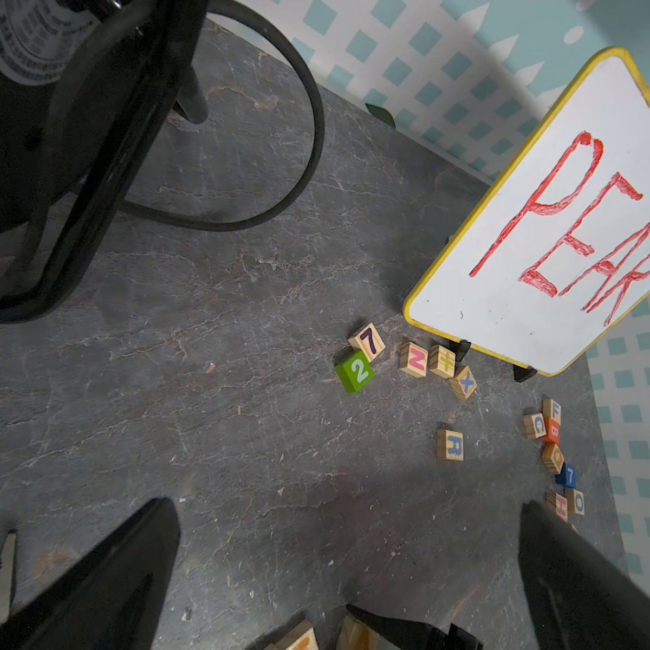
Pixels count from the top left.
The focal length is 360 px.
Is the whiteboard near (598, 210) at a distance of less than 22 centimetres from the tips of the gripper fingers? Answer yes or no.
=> no
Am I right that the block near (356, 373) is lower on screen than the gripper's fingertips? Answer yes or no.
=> no
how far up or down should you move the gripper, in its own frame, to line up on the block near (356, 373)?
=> down by 12.1 centimetres
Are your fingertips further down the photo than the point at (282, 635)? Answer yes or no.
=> no
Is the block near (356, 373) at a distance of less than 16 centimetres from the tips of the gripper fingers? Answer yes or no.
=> no
